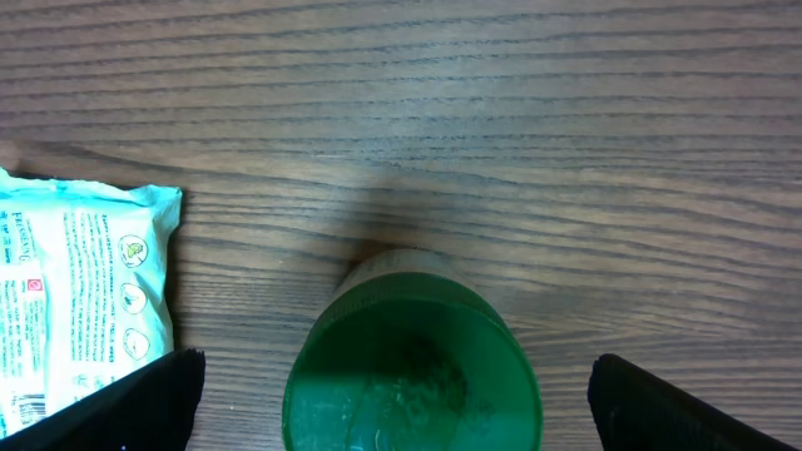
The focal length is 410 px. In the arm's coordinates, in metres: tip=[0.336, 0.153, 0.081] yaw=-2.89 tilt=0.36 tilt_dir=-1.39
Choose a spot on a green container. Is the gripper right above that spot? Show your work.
Green container: pixel (414, 376)
Going straight down, the gripper lands at: (396, 373)
Error right in the image ≈ 0.005 m
Error up in the image ≈ 0.002 m
Image right, in the arm's axes = (cos(yaw), sin(yaw)) = (cos(-2.89), sin(-2.89)) = (-0.969, -0.249)
Image up, in the arm's axes = (-sin(yaw), cos(yaw)) = (0.249, -0.969)
Move = error right * image right + error up * image up = 0.005 * (-0.969, -0.249) + 0.002 * (0.249, -0.969) = (-0.004, -0.003) m
New position = tip + move = (0.336, 0.153) + (-0.004, -0.003) = (0.332, 0.150) m
Distance to move = sqrt((-0.004)^2 + (-0.003)^2) = 0.005 m
Lined up (within 0.02 m)? 0.005 < 0.02, so yes
